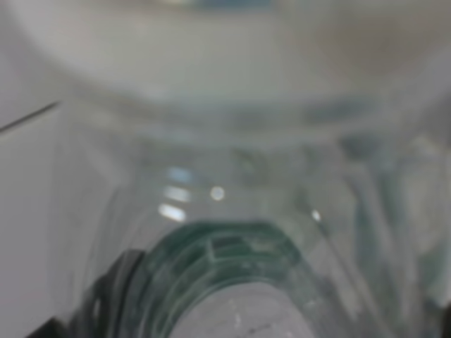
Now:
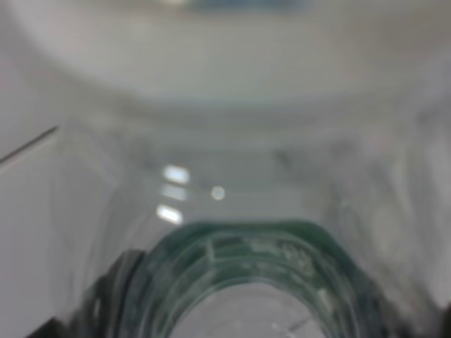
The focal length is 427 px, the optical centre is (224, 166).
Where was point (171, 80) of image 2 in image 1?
[143, 82]
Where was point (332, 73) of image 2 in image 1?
[302, 91]
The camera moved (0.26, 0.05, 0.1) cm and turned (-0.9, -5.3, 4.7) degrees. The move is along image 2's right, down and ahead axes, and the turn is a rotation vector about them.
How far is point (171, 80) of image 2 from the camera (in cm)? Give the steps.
Same point in image 1: (143, 82)
Lens distortion: small
Without the rotation = (143, 82) rotated by (0.9, 5.3, -4.7) degrees = (176, 81)
Parallax in x = 176 - 171 = 5 px, too small to triangulate
Depth by eye ≈ 23.4 cm
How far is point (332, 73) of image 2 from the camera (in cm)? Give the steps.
Same point in image 1: (302, 91)
Lens distortion: small
Without the rotation = (302, 91) rotated by (0.9, 5.3, -4.7) degrees = (337, 74)
Parallax in x = 337 - 332 = 5 px, too small to triangulate
Depth by eye ≈ 23.9 cm
